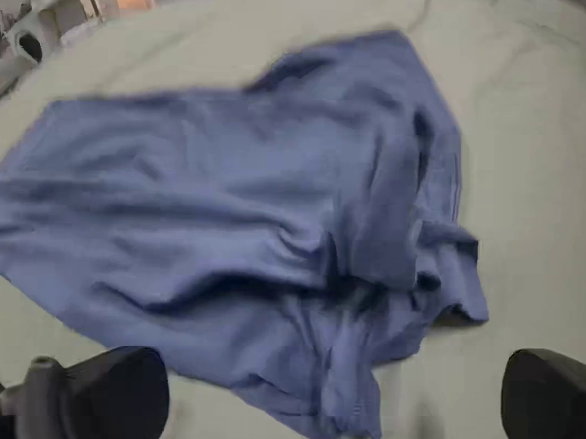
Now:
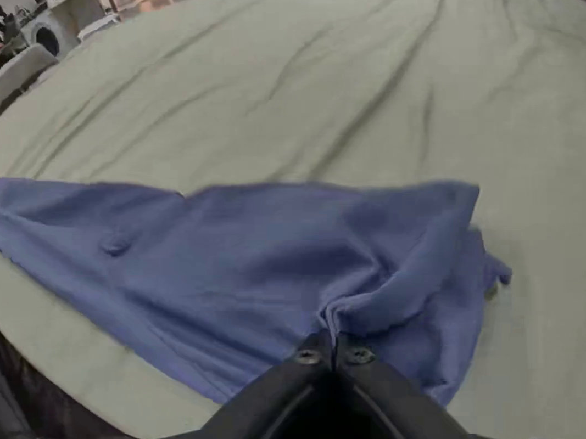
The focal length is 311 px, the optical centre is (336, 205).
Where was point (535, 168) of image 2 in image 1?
[535, 164]
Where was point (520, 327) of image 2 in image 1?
[533, 334]
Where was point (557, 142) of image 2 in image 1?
[555, 138]
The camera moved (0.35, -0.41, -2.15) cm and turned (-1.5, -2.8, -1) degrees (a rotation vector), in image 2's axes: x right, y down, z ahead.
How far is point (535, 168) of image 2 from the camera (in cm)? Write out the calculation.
Match in image 1: (535, 164)
Lens distortion: too large to triangulate
Depth by eye ~ 24.2 cm
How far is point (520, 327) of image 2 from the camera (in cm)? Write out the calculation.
Match in image 1: (533, 334)
Lens distortion: too large to triangulate
Depth by eye ~ 16.5 cm
